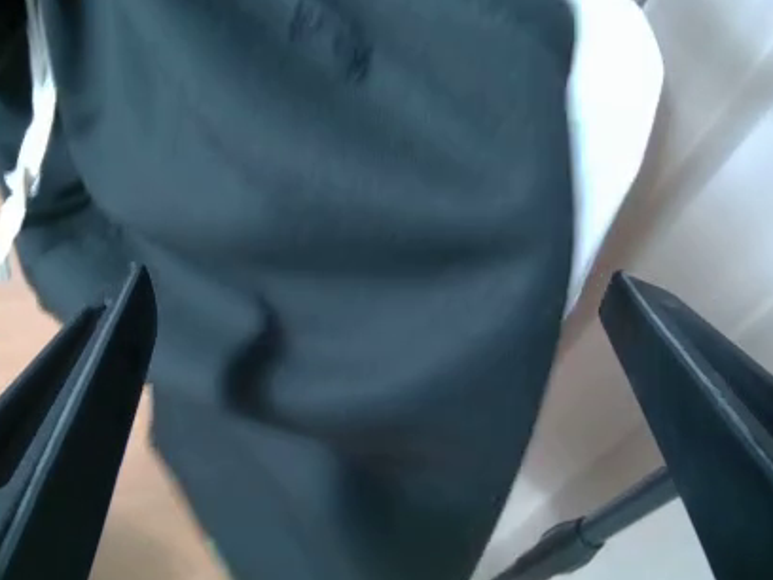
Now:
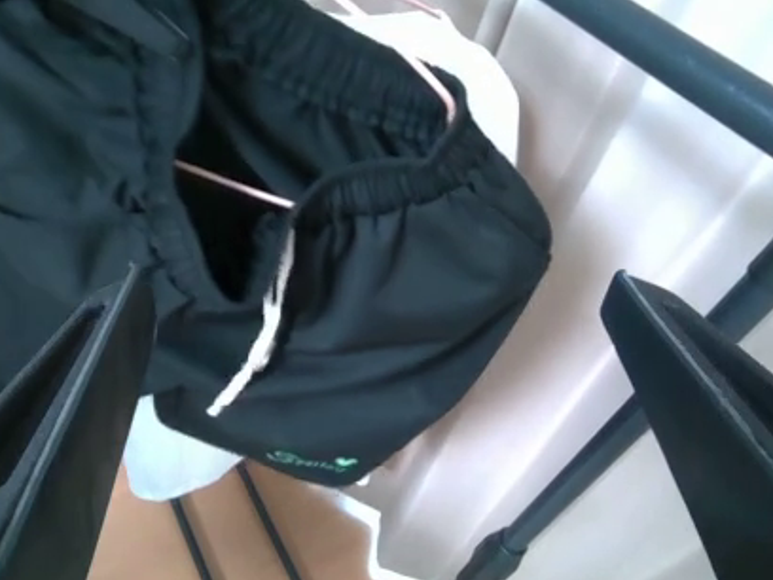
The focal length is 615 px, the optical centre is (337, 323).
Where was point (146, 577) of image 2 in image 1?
[182, 514]
